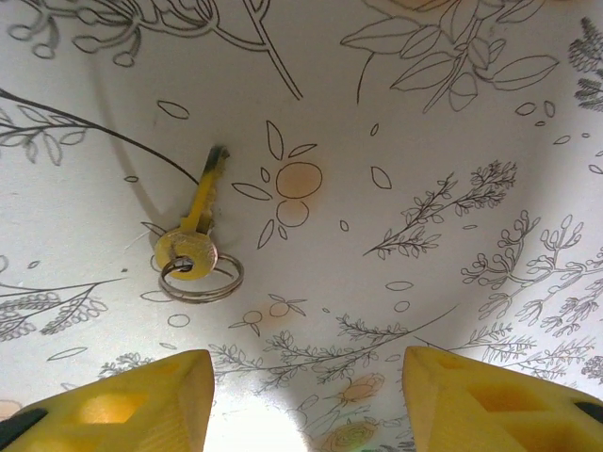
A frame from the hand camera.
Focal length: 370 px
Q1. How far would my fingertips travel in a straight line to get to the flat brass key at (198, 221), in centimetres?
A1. 4.7 cm

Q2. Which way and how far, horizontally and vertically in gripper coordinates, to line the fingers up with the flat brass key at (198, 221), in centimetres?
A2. left by 2.9 cm, up by 3.2 cm

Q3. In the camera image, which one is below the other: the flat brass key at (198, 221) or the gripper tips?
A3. the gripper tips

